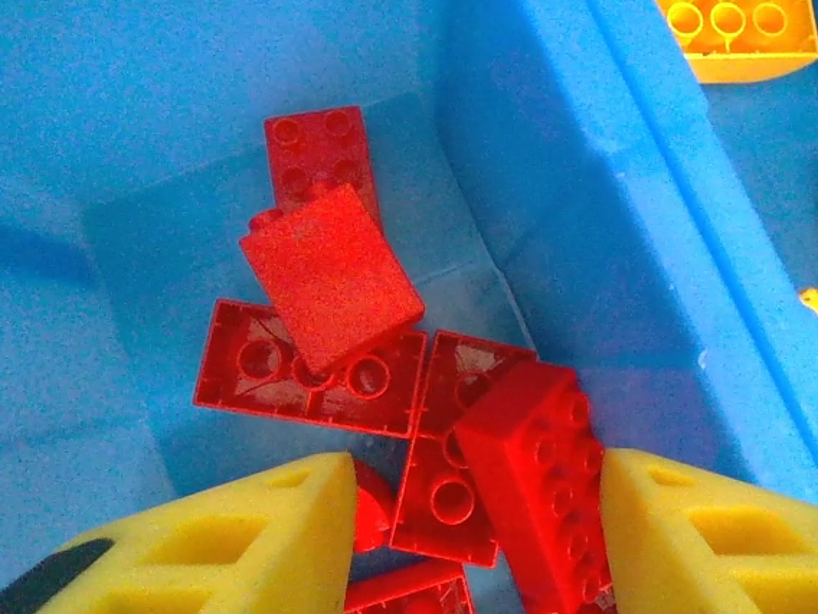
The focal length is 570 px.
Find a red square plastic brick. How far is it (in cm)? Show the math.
Position in the image: (340, 291)
Edges: (294, 212), (371, 346)
Size in pixels = sqrt((371 - 294)**2 + (346 - 212)**2) = 155 px
Actual size ~ 3.9 cm
Distance = focal length * actual size / size in pixels = 570 * 3.9 / 155 = 14.3 cm
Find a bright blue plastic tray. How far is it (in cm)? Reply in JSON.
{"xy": [571, 211], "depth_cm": 11.6}
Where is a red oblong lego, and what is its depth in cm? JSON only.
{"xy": [533, 450], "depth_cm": 13.8}
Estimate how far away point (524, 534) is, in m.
0.15
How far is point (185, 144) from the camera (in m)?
0.17
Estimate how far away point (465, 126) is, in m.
0.16
